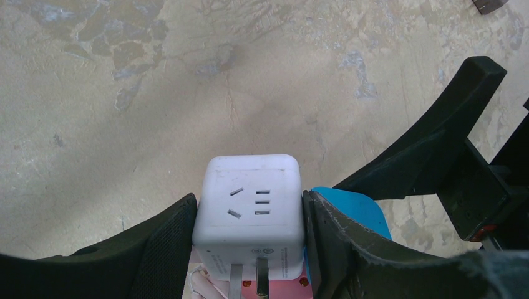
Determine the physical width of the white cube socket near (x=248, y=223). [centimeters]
Approx. 5.3 cm

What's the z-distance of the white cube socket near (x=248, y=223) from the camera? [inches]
Approx. 5.2 in

